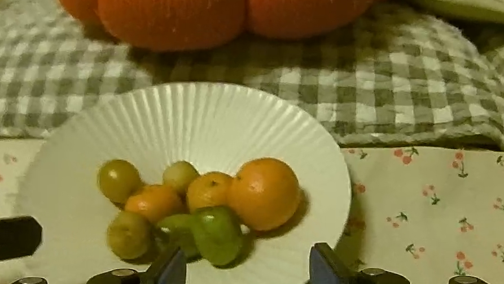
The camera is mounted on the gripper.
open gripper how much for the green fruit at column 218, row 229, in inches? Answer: 1.0in
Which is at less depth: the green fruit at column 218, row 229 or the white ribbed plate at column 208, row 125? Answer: The green fruit
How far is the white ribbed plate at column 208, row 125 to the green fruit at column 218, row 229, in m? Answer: 0.113m
